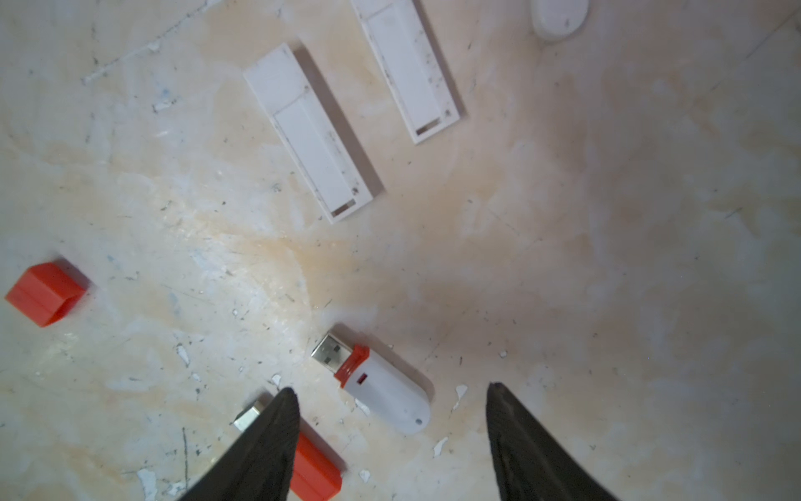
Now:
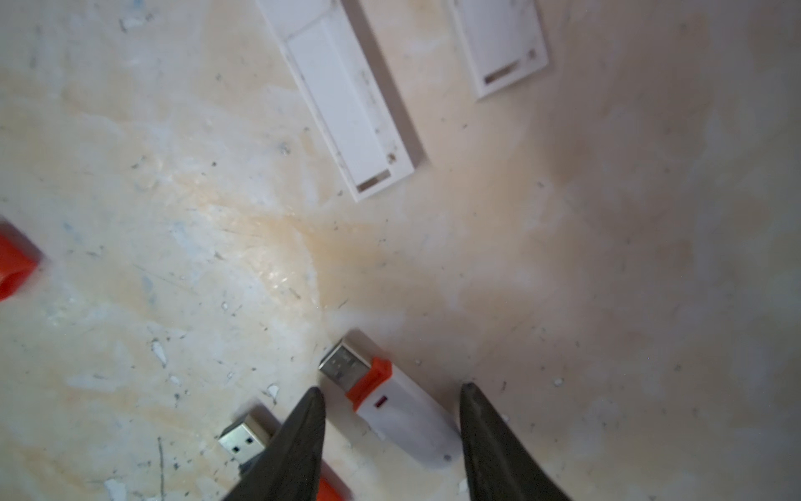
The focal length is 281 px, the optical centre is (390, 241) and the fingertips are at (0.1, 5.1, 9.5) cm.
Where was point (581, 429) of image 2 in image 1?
[527, 392]
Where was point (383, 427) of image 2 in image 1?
[366, 402]
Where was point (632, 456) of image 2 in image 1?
[571, 412]
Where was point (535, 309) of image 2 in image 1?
[477, 296]
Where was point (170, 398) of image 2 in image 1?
[192, 393]
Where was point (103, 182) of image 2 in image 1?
[139, 222]
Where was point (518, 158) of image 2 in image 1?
[451, 183]
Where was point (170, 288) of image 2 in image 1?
[191, 301]
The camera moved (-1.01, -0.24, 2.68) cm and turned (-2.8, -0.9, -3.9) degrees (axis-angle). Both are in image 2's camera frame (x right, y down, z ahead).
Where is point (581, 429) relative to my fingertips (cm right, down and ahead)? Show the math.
Same point in image 1: (527, 392)
Lens distortion: small
Without the rotation = (527, 392) rotated by (2.8, 0.9, 3.9) degrees = (519, 385)
Parallax in x = 519 − 581 = -62 px
Pixels from centre = 519 − 390 = 129 px
Depth = (focal length × move right − pixels from centre × move ahead) / parallax = (281 × (-1.01) − 129 × 2.68) / (-62) = (-283.81 − 345.72) / (-62) = -629.53 / (-62) = 10.2 cm
Right of the camera ≈ 7.0 cm
Down from the camera ≈ 6.4 cm
Offset = (right, down, depth) − fingertips = (7.0, 6.4, 10.2) − (0.1, 5.1, 9.5) = (6.9, 1.3, 0.7) cm
Between the fingers? no
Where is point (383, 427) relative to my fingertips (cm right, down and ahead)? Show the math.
Same point in image 1: (366, 402)
Lens distortion: small
Without the rotation = (366, 402) rotated by (2.8, 0.9, 3.9) degrees = (361, 382)
Parallax in y = 382 − 427 = -45 px
Pixels from centre = 382 − 241 = 141 px
Depth = (focal length × move down − pixels from centre × move ahead) / parallax = (281 × (-0.24) − 141 × 2.68) / (-45) = (-67.44 − 377.88) / (-45) = -445.32 / (-45) = 9.9 cm
Right of the camera ≈ -0.3 cm
Down from the camera ≈ 6.1 cm
Offset = (right, down, depth) − fingertips = (-0.3, 6.1, 9.9) − (0.1, 5.1, 9.5) = (-0.4, 1.0, 0.4) cm
Between the fingers? maybe
